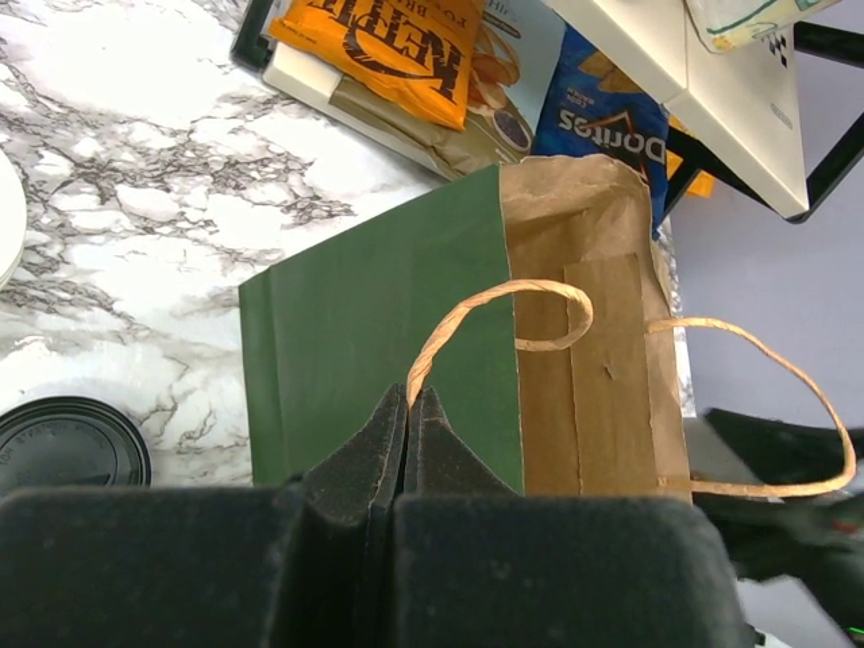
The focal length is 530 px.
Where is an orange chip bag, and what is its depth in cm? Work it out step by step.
Location: (407, 47)
Opposite edges: (270, 32), (470, 64)
Size in the image = sqrt((470 - 270)^2 + (64 - 32)^2) = 203 px
Physical size: about 17.1 cm
Depth = focal length * physical size / size in the image = 530 * 17.1 / 203 = 44.6 cm
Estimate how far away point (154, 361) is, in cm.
35.6
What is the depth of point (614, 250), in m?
0.252
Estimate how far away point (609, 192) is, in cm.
24.7
